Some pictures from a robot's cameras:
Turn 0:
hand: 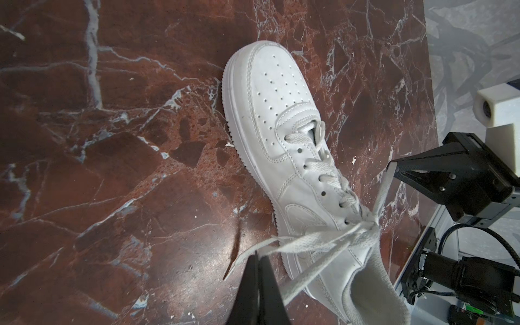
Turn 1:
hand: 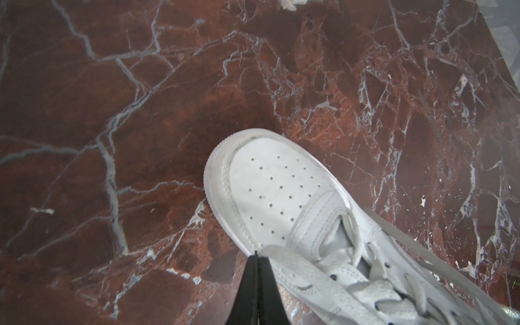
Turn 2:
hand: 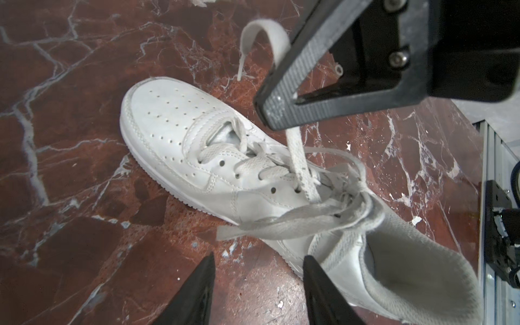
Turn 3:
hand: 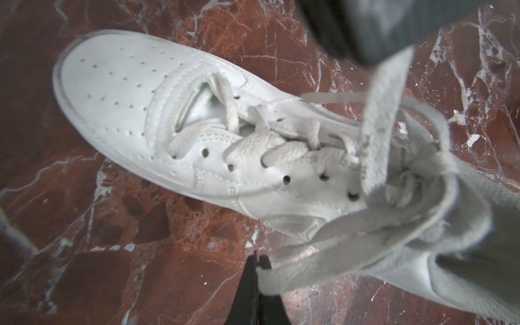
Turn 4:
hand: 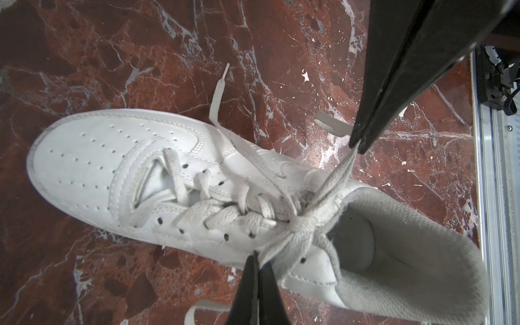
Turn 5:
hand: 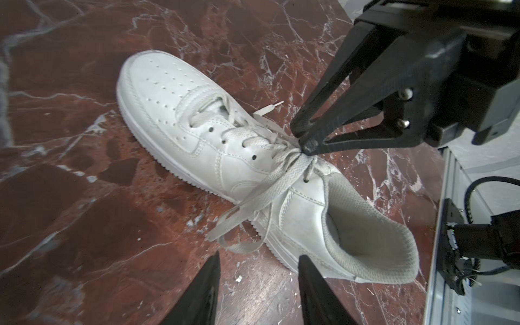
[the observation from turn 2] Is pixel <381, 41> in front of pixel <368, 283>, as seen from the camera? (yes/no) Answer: Yes.
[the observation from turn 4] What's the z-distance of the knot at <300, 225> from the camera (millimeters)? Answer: 84 millimeters.
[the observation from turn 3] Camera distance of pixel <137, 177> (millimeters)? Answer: 141 millimeters.
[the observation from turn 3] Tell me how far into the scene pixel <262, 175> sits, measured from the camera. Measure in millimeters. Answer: 80 millimeters.
